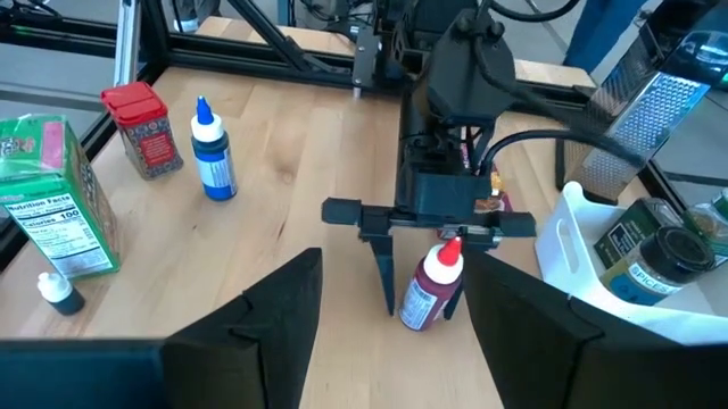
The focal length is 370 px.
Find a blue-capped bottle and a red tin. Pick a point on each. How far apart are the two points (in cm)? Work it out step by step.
Blue-capped bottle: at (213, 153), depth: about 35.6 cm
Red tin: at (142, 131), depth: about 37.0 cm
Offset across the image: about 8.2 cm
Depth offset = 37.0 - 35.6 = 1.4 cm
Total distance = sqrt(offset across the image^2 + depth offset^2) = sqrt(8.2^2 + 1.4^2) = 8.3 cm
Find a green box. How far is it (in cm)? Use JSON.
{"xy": [51, 198], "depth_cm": 25.7}
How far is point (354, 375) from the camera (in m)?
0.304
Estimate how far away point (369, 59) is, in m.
0.600
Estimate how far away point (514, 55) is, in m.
2.702
